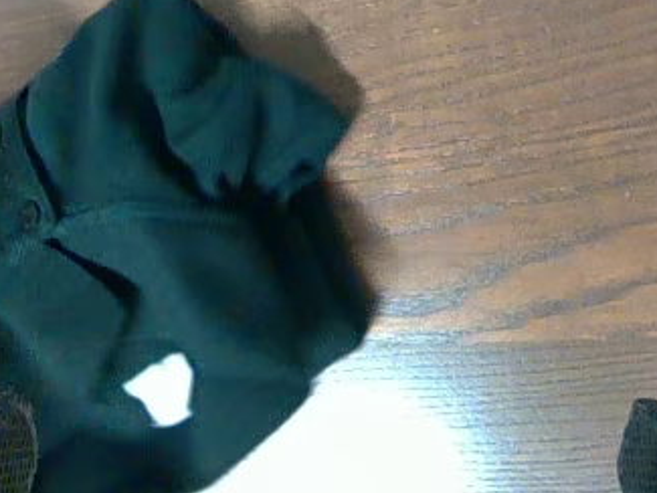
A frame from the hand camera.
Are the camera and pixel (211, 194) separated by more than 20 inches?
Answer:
no
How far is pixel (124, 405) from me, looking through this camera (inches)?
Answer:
about 13.5 inches
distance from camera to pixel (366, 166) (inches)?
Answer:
about 12.1 inches
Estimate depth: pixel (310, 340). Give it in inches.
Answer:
about 12.1 inches
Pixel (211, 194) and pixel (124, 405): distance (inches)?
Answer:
about 4.9 inches
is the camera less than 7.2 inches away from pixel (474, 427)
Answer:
no
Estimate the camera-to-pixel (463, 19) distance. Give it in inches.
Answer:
about 11.5 inches
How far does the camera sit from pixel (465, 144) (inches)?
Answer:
about 11.6 inches
